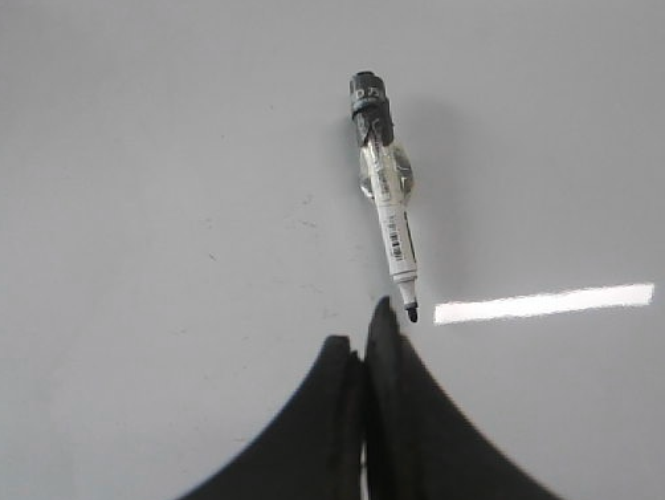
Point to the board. (x=142, y=142)
